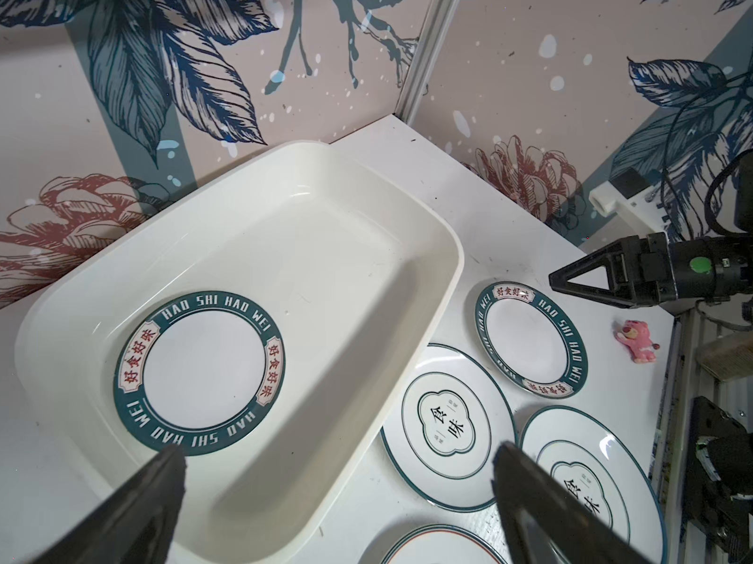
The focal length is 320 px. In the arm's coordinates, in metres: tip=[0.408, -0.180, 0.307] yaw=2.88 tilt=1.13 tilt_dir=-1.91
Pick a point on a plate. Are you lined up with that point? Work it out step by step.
Plate: pixel (448, 426)
Going straight down, the gripper lands at: (286, 512)
Error right in the image ~ 0.195 m
Error up in the image ~ 0.084 m
Image right, in the arm's axes = (cos(yaw), sin(yaw)) = (cos(2.88), sin(2.88)) = (-0.966, 0.259)
Image up, in the arm's axes = (-sin(yaw), cos(yaw)) = (-0.259, -0.966)
Move = error right * image right + error up * image up = 0.195 * (-0.966, 0.259) + 0.084 * (-0.259, -0.966) = (-0.210, -0.031) m
New position = tip + move = (0.408, -0.180) + (-0.210, -0.031) = (0.198, -0.211) m
Length of the move = sqrt((-0.210)**2 + (-0.031)**2) = 0.212 m
Lined up (within 0.02 m)? 0.212 >= 0.02, so no
